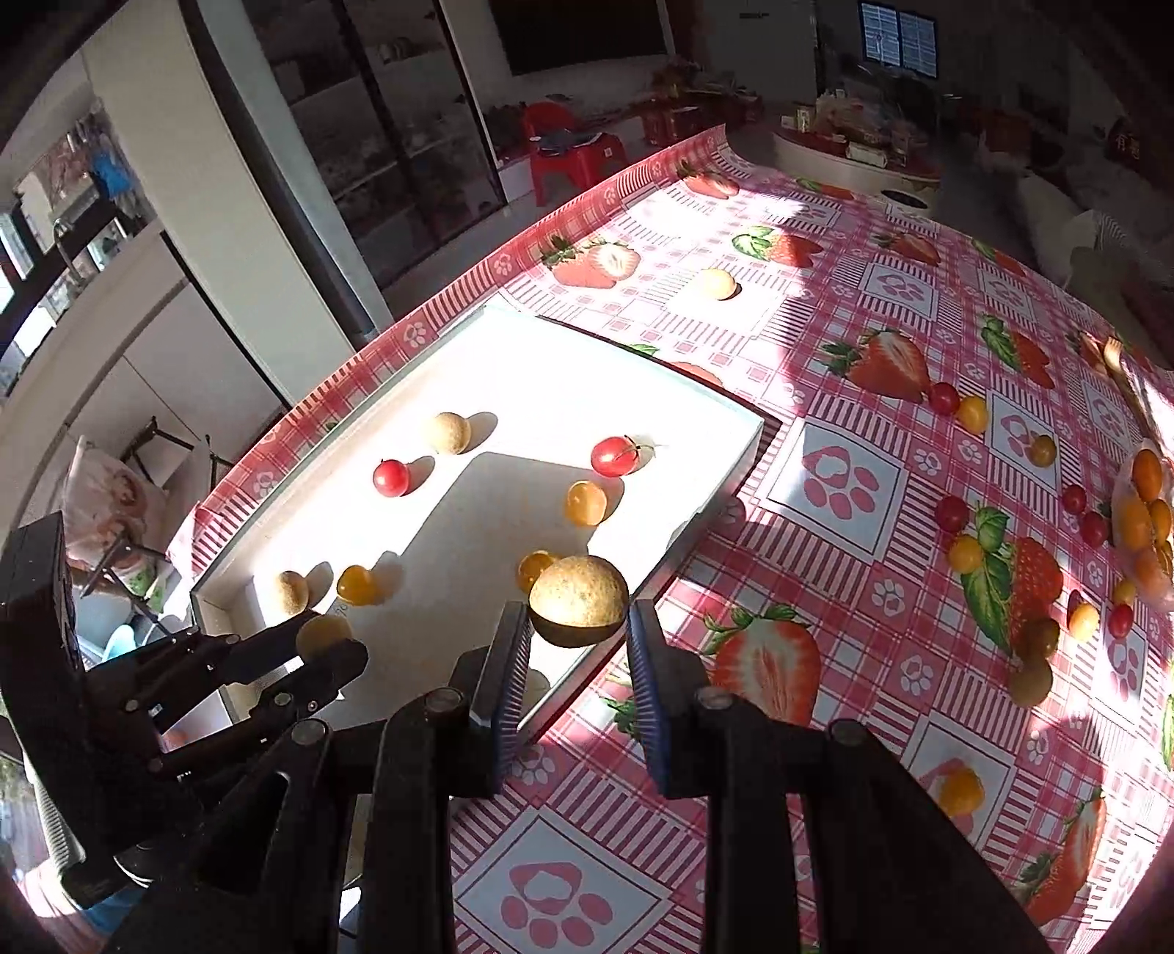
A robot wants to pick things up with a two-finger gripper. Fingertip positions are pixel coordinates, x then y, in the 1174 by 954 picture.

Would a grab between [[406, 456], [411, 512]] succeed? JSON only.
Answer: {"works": true}

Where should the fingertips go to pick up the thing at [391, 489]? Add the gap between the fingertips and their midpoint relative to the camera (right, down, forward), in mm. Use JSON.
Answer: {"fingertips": [[398, 452], [404, 524]], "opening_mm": 54, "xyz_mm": [-101, -9, 250]}

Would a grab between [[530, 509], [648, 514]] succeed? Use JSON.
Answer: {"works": true}

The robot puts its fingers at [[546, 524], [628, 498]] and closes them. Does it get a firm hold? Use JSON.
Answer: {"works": true}

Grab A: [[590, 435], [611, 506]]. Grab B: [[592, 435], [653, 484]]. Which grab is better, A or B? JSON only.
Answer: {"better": "B", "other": "blocked"}

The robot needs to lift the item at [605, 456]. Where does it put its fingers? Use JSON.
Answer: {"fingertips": [[568, 438], [668, 492]]}

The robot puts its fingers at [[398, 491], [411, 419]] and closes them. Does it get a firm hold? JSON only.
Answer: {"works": false, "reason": "misses"}

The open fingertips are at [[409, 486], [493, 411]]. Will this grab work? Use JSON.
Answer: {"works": false, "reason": "blocked"}

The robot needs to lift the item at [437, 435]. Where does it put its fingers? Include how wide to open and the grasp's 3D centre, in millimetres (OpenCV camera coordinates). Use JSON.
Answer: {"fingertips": [[415, 450], [493, 428]], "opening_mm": 51, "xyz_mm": [-72, -37, 260]}

